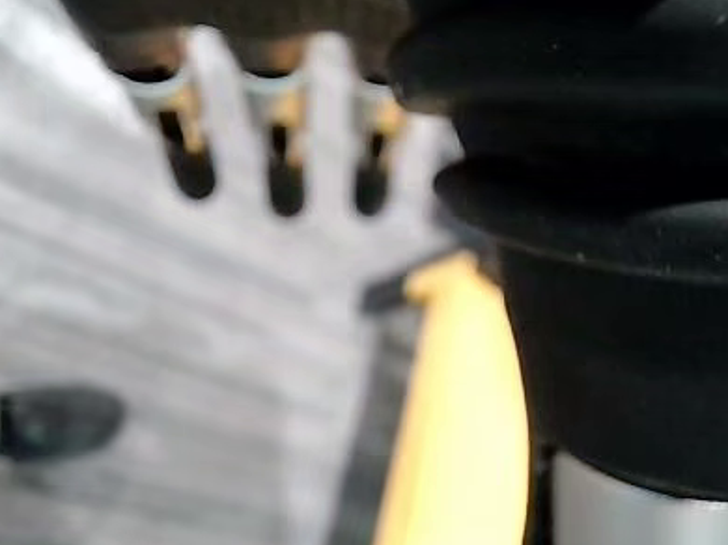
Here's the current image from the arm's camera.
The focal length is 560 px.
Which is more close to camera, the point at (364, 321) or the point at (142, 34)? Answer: the point at (142, 34)
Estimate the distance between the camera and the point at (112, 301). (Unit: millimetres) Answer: 518 mm
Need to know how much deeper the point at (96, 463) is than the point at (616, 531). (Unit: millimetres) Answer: 409 mm
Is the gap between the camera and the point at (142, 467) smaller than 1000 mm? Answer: yes
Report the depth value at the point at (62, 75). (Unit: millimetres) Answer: 548 mm
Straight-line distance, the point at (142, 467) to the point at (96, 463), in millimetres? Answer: 42 mm
